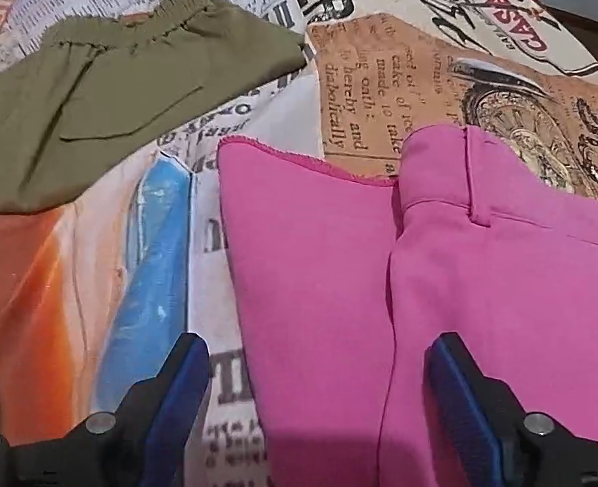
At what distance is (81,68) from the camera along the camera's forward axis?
0.977 ft

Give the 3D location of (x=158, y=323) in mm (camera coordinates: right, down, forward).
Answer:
(-52, 30, 146)

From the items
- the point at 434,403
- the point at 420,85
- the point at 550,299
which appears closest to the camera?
the point at 434,403

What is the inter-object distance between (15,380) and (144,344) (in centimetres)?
10.1

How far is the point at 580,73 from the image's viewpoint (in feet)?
1.161

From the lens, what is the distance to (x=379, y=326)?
12.5 centimetres

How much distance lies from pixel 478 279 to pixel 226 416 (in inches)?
3.69

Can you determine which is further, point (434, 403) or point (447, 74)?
point (447, 74)

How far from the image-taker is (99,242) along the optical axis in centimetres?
19.8

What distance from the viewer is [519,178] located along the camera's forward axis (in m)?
0.160

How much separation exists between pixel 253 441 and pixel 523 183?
14.6 centimetres

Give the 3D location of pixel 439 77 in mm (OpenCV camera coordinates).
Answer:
(93, -111, 251)

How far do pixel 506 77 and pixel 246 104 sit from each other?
0.197 m

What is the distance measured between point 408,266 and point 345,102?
12.4cm

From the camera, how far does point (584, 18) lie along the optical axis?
1633 millimetres

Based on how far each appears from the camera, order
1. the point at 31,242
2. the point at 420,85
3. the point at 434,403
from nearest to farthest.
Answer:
the point at 434,403 → the point at 31,242 → the point at 420,85

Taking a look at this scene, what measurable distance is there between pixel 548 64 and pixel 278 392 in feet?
1.397

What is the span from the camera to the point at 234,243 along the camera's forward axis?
14.7cm

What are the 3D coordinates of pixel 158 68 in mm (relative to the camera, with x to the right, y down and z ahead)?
(-117, -142, 309)

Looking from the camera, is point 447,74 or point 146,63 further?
point 146,63

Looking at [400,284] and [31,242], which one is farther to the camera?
[31,242]

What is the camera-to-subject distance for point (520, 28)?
384mm

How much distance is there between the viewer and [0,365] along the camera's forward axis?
0.172 metres
